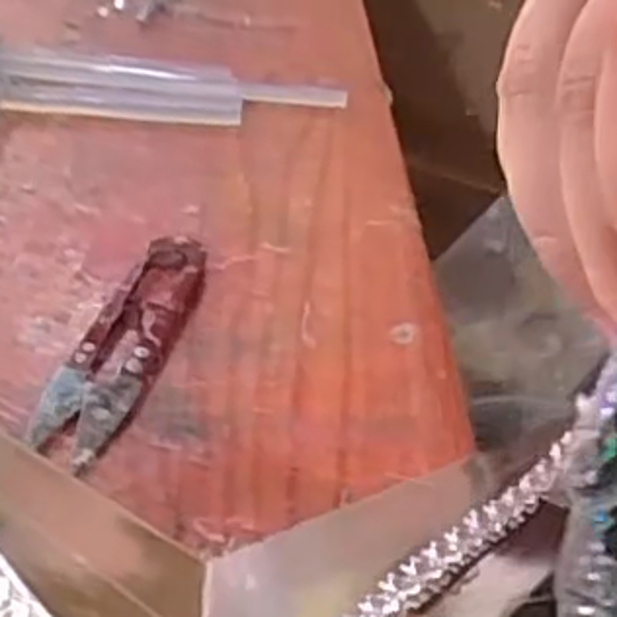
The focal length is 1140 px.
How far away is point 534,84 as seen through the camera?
0.185 m

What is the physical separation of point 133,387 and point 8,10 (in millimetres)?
409

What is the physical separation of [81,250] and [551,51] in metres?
0.242

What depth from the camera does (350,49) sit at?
0.566 metres

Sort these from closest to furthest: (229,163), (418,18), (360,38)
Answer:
1. (229,163)
2. (360,38)
3. (418,18)

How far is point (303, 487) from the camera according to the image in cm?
30.1

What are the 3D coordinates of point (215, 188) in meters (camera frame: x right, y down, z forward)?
(-0.036, -0.047, 0.441)

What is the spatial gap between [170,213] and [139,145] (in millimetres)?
52

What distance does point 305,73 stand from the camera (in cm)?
57.0

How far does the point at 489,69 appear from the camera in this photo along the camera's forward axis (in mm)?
1071

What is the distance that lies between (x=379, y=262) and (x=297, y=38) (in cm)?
23.5

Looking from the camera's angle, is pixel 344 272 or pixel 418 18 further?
pixel 418 18

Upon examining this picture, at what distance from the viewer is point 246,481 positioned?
0.301 metres

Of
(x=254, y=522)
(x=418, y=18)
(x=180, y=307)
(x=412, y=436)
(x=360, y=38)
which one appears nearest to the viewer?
(x=254, y=522)

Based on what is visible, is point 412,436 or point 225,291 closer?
point 412,436

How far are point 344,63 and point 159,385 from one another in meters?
0.274

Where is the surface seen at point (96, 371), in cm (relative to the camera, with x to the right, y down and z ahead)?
(-6.3, 1.9, 33.2)

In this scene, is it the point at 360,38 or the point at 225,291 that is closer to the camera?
the point at 225,291

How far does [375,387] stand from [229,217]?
0.110 m

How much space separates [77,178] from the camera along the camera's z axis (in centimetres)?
43.6

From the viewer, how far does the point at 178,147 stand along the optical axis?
1.533 feet

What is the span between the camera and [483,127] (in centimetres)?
109.3

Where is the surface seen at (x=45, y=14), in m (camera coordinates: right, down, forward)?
(-0.156, -0.175, 0.660)
